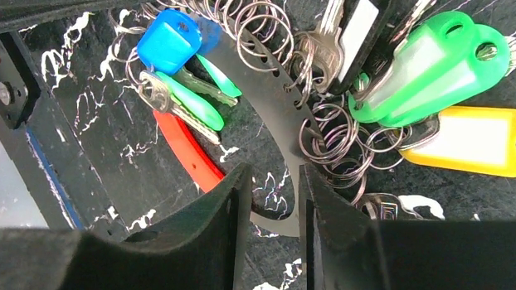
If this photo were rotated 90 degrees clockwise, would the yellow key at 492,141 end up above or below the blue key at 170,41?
below
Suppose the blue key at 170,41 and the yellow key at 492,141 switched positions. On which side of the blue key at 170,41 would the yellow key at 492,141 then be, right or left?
left
